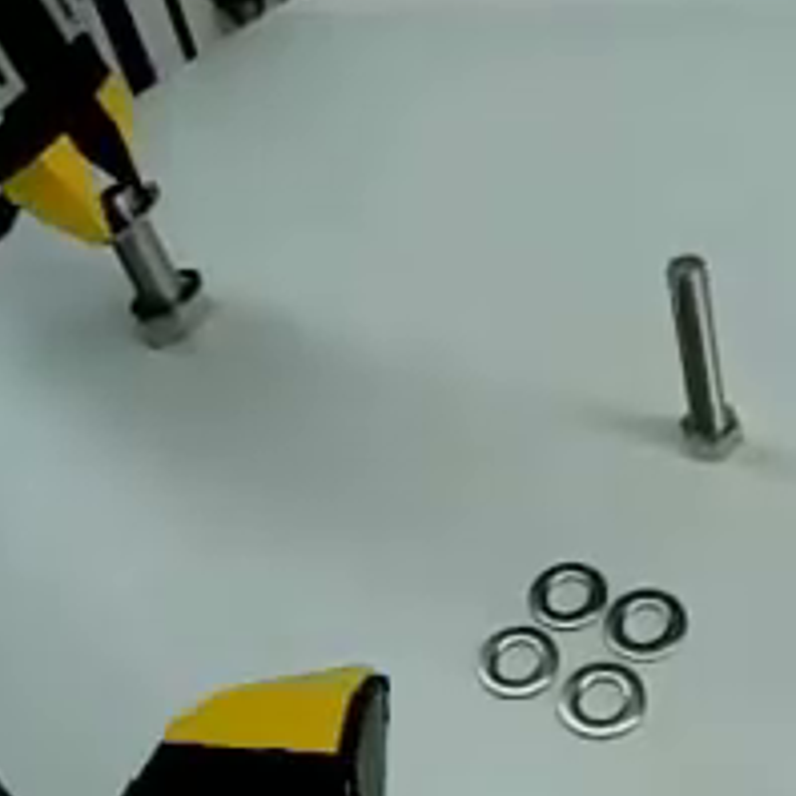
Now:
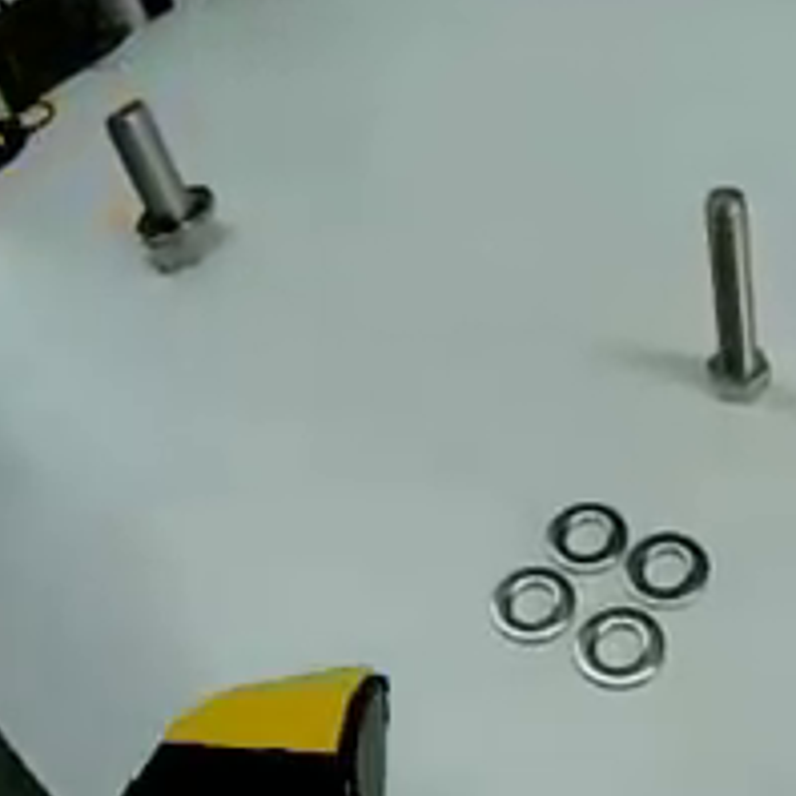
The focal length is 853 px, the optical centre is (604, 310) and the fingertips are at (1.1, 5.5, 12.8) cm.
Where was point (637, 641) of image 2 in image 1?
[618, 693]
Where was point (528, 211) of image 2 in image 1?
[503, 279]
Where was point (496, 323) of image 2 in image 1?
[474, 391]
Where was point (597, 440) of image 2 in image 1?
[574, 501]
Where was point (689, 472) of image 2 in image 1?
[664, 530]
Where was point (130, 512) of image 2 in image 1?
[123, 582]
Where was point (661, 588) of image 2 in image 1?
[640, 642]
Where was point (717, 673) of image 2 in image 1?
[699, 720]
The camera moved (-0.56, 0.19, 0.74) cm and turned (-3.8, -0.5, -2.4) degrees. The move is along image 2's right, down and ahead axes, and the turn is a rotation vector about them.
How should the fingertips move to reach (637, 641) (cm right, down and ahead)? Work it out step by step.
Match in image 1: (618, 693)
Lens distortion: too large to triangulate
Depth ~ 17.9 cm
Right of the camera ~ 0.7 cm
Down from the camera ~ 7.3 cm
From the fingertips = (right, down, depth) - fingertips = (0.7, 7.3, 17.9) - (1.1, 5.5, 12.8) = (-0.4, 1.8, 5.1) cm
Between the fingers? no
